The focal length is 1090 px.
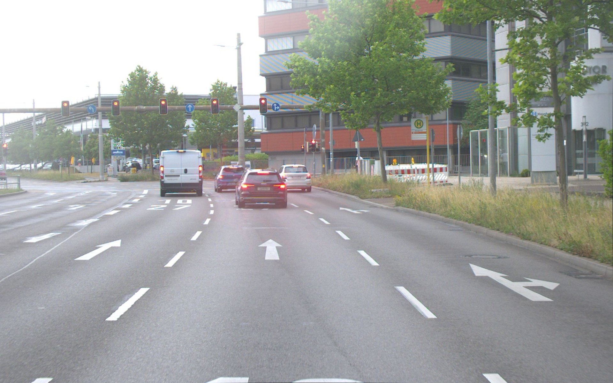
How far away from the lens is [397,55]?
49.2 meters

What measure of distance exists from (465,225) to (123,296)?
16.6 m

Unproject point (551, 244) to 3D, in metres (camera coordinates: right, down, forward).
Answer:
(4.62, 1.05, 20.47)

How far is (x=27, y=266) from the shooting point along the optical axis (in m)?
17.3

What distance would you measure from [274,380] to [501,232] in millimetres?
17239

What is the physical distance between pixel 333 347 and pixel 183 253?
33.6ft

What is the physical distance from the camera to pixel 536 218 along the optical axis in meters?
23.8

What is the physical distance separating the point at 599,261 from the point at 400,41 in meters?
33.0

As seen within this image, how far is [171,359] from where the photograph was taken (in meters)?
9.00

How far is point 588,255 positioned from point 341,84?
33.1 metres

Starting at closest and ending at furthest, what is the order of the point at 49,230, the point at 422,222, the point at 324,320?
the point at 324,320 < the point at 49,230 < the point at 422,222

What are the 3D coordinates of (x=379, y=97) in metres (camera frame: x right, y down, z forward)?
(3.55, -4.21, 51.44)

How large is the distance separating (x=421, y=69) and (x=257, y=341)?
41667 mm

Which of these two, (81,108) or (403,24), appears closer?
(403,24)

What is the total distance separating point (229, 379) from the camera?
26.6 ft

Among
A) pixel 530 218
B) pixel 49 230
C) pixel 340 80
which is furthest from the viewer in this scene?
pixel 340 80

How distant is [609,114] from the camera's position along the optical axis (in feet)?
197

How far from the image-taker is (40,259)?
18505 millimetres

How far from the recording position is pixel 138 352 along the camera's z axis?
9.46 meters

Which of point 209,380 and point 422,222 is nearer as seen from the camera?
point 209,380

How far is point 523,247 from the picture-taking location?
72.1 ft

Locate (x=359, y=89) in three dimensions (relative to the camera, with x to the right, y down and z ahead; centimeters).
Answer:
(249, -438, 4933)
